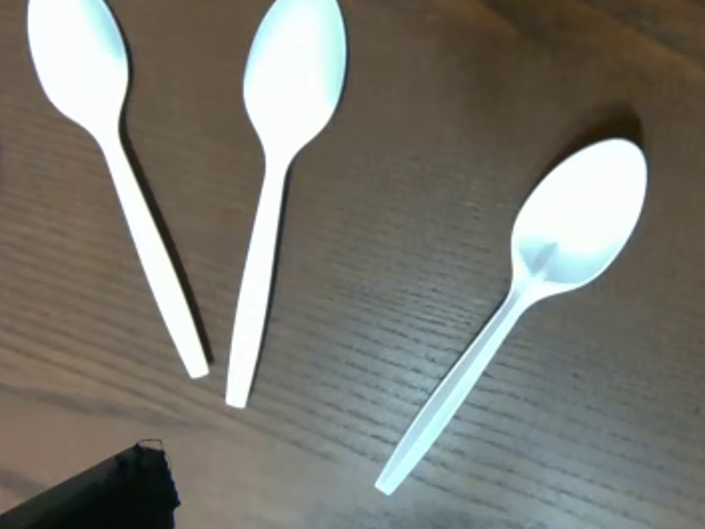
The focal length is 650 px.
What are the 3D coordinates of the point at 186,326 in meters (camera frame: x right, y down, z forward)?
(-0.065, 0.025, 0.278)

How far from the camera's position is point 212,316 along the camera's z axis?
277mm

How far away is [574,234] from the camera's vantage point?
0.22 m

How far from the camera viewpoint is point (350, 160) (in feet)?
0.82

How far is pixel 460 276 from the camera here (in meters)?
0.24

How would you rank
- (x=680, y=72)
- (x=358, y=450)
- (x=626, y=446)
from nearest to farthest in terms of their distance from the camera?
(x=680, y=72)
(x=626, y=446)
(x=358, y=450)

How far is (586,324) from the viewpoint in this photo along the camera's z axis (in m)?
0.23

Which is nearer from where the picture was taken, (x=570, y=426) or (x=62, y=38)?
(x=570, y=426)

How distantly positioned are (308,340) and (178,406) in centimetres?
6.5

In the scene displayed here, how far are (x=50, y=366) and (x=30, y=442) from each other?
0.04 meters

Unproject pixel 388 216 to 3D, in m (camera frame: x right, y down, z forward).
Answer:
(0.014, -0.018, 0.249)

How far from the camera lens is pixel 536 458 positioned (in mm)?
249

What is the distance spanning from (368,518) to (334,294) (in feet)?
0.31

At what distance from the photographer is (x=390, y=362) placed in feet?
0.85

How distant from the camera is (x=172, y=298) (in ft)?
0.91

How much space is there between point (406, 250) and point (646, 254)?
0.295ft

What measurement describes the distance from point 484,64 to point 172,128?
0.12 metres

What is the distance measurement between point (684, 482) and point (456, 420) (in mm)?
92

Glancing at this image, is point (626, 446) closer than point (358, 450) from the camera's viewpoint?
Yes

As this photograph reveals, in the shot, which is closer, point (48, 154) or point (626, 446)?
point (626, 446)

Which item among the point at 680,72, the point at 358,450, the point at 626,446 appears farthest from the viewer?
the point at 358,450

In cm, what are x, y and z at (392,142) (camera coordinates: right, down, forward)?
(1.6, -4.6, 24.4)

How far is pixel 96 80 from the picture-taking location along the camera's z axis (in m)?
0.27
